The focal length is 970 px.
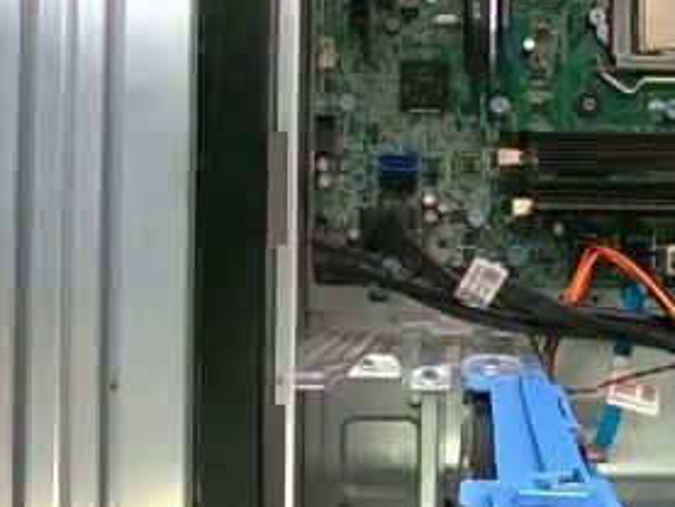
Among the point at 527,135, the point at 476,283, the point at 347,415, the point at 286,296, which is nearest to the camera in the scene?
the point at 286,296

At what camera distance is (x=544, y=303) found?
0.344m

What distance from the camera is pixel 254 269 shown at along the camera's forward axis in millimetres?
269

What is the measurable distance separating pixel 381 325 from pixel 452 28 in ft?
0.439

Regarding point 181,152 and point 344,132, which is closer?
point 344,132

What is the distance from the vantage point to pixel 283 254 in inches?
10.82

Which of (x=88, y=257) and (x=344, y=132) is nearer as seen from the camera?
(x=344, y=132)

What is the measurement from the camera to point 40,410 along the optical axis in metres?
0.464

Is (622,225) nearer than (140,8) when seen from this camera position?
Yes

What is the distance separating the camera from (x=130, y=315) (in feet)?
1.499

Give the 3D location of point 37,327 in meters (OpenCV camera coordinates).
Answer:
(-0.135, 0.034, 0.464)

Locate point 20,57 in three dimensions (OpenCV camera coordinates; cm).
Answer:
(-14.3, -9.0, 46.2)

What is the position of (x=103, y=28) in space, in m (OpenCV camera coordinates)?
(-0.105, -0.103, 0.456)

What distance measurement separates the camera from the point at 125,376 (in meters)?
0.458

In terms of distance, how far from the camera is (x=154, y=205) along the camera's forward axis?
453 mm

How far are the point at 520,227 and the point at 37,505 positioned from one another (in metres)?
0.254

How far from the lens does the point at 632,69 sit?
0.399m

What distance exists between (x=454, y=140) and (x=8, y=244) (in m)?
0.210

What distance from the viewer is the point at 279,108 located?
0.899 feet

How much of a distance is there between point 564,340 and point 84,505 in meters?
0.236

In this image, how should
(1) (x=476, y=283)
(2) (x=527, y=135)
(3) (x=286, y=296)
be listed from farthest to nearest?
(2) (x=527, y=135), (1) (x=476, y=283), (3) (x=286, y=296)

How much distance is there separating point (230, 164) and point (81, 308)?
0.704ft

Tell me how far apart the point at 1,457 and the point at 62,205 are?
0.387 ft
